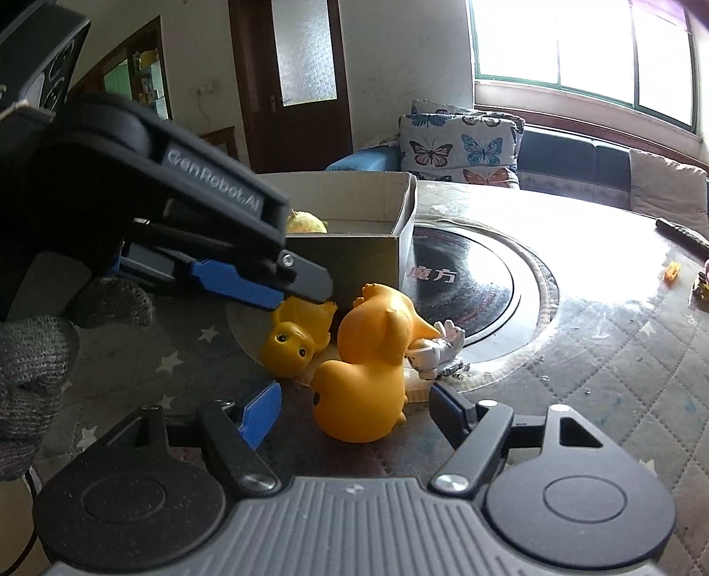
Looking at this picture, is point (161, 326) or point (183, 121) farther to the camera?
point (183, 121)

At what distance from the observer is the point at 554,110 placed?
66.81 inches

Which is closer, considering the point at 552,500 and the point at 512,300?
the point at 552,500

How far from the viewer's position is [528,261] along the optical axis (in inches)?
14.15

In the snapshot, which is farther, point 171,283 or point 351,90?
point 351,90

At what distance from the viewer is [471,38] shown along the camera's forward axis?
1313 millimetres

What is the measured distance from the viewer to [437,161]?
146.6 centimetres

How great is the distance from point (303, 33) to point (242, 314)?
2.510 metres

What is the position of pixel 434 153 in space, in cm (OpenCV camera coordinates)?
(38.8, -77.2, 146.0)

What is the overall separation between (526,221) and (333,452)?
44.3 centimetres

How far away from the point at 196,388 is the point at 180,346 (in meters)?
0.066

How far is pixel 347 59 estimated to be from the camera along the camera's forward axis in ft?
5.245

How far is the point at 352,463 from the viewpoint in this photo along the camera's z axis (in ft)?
0.612

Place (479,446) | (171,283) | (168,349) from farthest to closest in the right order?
(168,349), (171,283), (479,446)

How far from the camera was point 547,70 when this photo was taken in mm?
1631

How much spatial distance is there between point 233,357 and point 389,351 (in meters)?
0.165

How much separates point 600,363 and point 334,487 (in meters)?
0.270

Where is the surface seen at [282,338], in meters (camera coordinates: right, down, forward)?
(-0.052, 0.020, 0.231)

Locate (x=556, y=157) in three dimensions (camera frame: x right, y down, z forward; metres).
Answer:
(1.088, -0.830, 1.404)

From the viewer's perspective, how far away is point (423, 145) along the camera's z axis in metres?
1.472

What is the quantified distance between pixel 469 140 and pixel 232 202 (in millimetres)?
1605

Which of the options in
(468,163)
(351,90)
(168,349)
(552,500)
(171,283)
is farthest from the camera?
(351,90)

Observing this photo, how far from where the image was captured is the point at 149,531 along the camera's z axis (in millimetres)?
38
